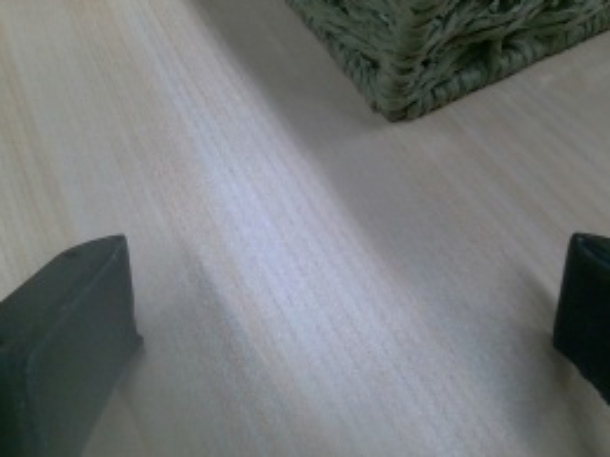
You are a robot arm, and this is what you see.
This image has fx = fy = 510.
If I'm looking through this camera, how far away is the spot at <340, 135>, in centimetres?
12.3 centimetres
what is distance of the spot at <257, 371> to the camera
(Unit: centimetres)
9.6 centimetres
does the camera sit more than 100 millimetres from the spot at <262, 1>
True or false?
true
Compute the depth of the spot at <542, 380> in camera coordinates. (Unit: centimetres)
9.6 centimetres
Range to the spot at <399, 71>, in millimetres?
112 millimetres
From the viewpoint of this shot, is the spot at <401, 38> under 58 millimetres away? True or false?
false
